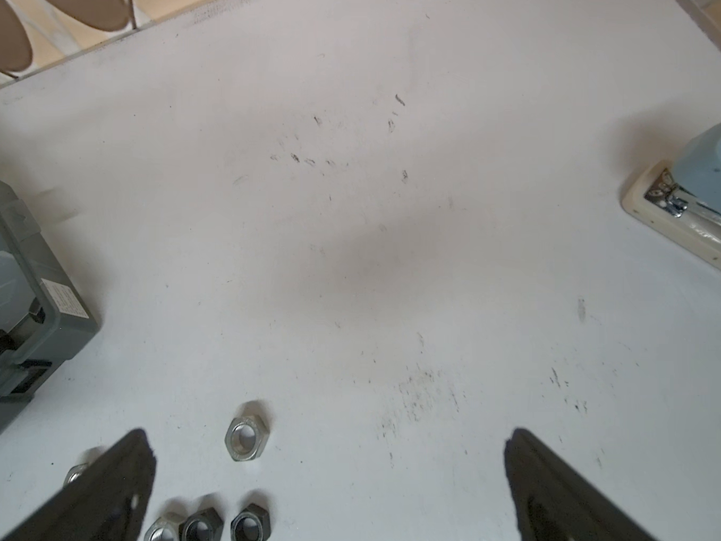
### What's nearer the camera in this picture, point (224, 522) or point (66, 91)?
point (224, 522)

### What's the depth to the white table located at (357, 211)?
0.274m

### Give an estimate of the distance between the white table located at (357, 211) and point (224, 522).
0.213m

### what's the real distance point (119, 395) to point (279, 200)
0.183m

